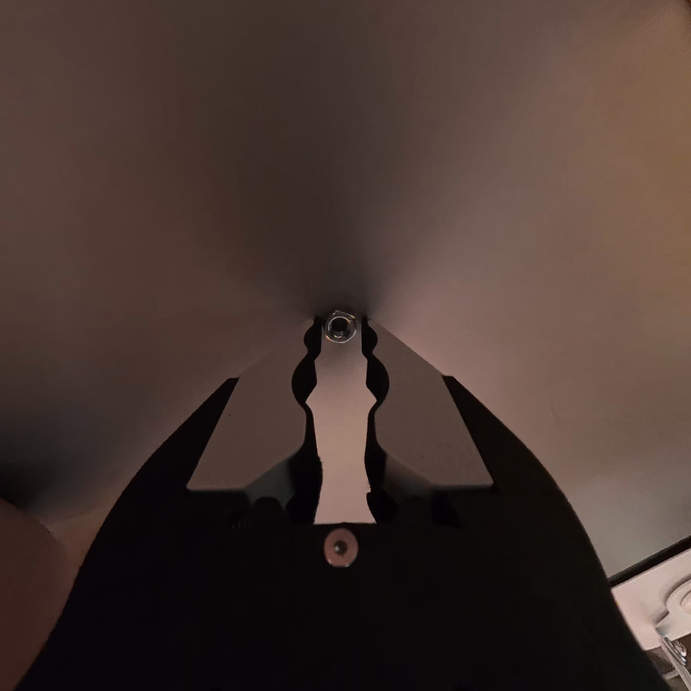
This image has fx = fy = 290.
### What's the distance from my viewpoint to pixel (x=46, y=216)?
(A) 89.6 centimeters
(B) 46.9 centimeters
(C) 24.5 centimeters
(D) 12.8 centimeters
(D)

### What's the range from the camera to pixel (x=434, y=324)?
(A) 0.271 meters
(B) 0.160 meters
(B)

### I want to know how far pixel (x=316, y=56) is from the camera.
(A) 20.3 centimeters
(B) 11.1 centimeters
(B)

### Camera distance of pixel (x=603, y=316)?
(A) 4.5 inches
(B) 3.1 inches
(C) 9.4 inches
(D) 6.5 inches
(D)

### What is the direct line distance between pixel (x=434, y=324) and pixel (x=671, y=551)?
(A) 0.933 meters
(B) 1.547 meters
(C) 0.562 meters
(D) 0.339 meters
(D)

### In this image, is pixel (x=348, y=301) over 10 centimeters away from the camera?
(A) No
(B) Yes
(B)

